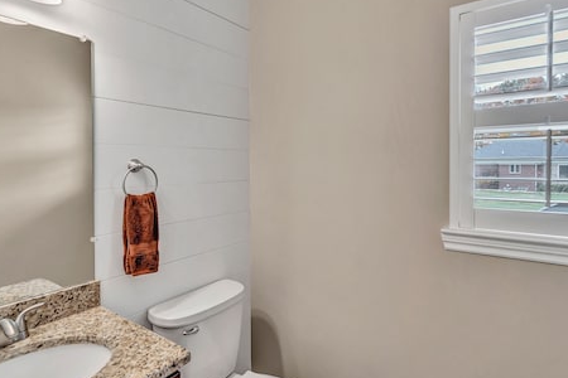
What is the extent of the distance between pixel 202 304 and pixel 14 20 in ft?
3.99

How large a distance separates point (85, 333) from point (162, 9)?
4.17 ft

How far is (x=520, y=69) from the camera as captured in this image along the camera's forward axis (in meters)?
1.13

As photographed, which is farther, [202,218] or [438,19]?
[202,218]

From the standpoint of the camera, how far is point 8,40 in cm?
103

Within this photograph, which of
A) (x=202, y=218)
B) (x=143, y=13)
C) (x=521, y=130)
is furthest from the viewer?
(x=202, y=218)

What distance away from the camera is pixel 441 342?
1.36m

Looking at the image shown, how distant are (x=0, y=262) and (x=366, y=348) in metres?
1.43

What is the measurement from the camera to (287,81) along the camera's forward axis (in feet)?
5.60

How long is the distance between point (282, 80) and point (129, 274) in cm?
114

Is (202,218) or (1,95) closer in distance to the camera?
(1,95)

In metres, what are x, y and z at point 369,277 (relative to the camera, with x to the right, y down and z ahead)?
(0.38, 0.39, 1.52)

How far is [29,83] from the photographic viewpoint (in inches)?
42.9

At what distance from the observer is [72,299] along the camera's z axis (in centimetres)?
120

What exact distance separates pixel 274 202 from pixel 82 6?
3.84 ft

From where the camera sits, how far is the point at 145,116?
4.53ft

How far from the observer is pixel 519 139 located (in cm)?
115

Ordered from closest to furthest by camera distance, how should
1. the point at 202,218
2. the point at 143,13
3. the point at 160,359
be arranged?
the point at 160,359, the point at 143,13, the point at 202,218

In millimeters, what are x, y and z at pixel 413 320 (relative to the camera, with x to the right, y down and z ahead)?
(535, 539, 1419)

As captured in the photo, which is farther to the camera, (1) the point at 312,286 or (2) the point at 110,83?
(1) the point at 312,286

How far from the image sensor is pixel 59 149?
1.16 m

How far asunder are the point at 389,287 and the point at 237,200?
2.87 ft

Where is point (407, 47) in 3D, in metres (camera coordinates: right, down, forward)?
(0.50, -0.58, 1.35)
